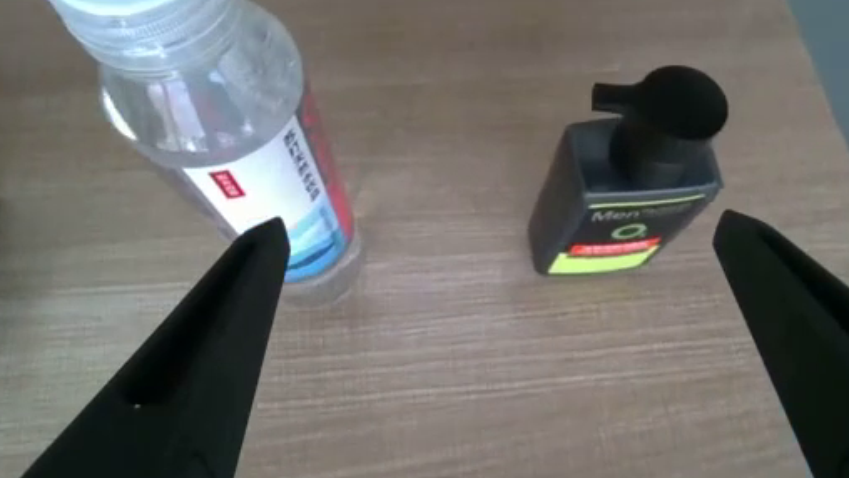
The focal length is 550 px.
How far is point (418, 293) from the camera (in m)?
0.320
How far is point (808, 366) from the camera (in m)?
0.089
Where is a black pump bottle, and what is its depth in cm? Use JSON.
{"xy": [627, 198], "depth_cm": 24.0}
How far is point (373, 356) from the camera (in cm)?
30.5
